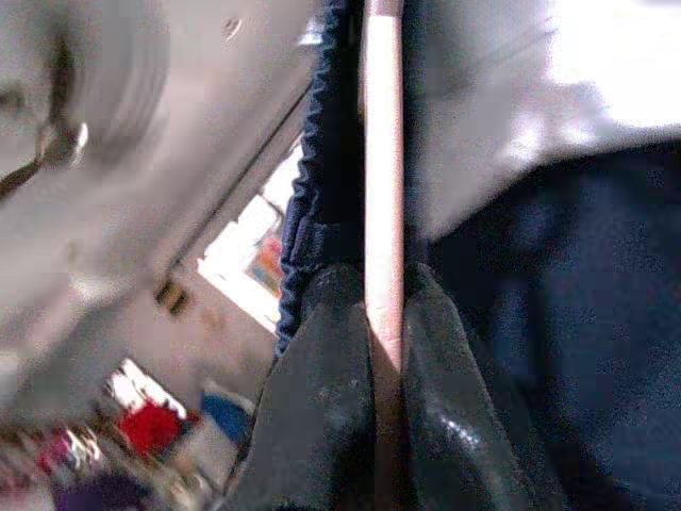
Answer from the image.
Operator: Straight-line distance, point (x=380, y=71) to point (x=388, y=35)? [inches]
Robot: The direct distance between point (x=380, y=71) and point (x=388, y=35) works out to 0.3 inches.
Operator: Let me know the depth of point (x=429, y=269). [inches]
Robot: Point (x=429, y=269) is at a depth of 3.2 inches.
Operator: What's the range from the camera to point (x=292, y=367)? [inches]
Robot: The scene depth at point (x=292, y=367) is 2.5 inches.
